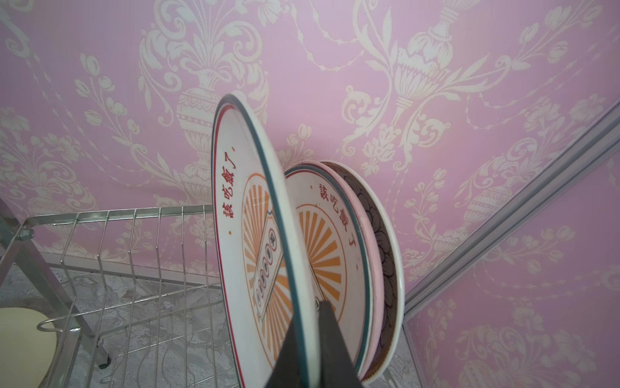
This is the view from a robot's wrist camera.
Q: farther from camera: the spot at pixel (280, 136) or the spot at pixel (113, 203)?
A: the spot at pixel (113, 203)
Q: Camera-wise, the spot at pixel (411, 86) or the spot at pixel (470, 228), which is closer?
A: the spot at pixel (411, 86)
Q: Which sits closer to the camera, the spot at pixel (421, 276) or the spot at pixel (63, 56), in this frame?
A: the spot at pixel (63, 56)
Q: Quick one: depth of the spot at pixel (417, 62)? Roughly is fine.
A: 30cm
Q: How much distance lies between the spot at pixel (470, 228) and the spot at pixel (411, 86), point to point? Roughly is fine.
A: 36cm
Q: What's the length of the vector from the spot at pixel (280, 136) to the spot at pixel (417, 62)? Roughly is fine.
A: 22cm
